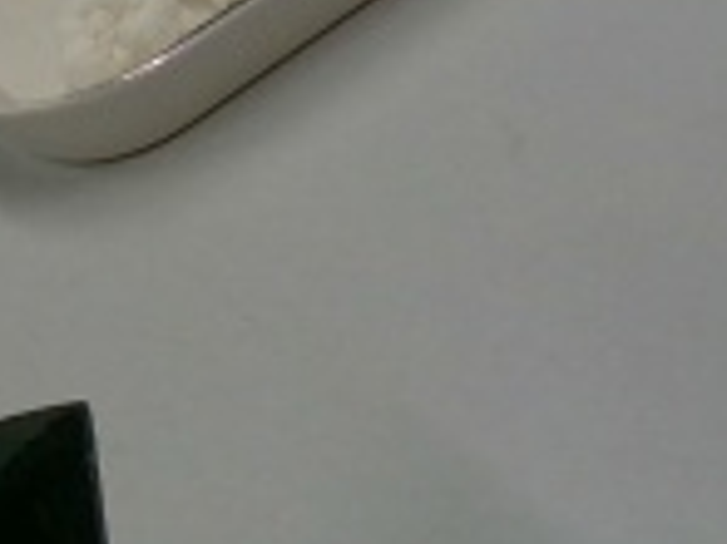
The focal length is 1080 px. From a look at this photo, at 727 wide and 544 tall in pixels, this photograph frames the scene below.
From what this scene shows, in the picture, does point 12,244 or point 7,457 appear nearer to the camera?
point 7,457

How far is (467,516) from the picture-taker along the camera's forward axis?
133mm

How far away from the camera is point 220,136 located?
20.0 cm

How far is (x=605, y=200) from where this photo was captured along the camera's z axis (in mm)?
163

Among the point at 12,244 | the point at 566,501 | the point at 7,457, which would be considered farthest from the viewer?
the point at 12,244

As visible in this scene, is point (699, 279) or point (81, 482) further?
point (699, 279)

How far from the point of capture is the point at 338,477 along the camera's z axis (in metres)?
0.143

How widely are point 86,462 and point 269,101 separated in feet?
0.397

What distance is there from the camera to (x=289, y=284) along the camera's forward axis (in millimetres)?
170

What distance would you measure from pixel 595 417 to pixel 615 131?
0.184ft

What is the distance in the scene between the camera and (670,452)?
13.1cm

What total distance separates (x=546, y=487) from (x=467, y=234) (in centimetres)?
4.8

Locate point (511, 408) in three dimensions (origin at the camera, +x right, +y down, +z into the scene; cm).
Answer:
(2.0, 1.8, 14.2)

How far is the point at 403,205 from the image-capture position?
17.5 cm

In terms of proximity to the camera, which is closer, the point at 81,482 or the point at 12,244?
the point at 81,482

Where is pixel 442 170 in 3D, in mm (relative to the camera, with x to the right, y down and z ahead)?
(14, -16, 178)

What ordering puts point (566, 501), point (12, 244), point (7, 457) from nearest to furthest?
point (7, 457) < point (566, 501) < point (12, 244)

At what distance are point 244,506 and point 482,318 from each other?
0.042 meters

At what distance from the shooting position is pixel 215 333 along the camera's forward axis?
0.547ft

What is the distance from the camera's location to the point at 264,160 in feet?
0.629

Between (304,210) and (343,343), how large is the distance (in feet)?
0.101

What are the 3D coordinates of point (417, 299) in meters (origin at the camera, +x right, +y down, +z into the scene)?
(0.009, 0.004, 0.160)

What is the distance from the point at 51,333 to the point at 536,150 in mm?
82
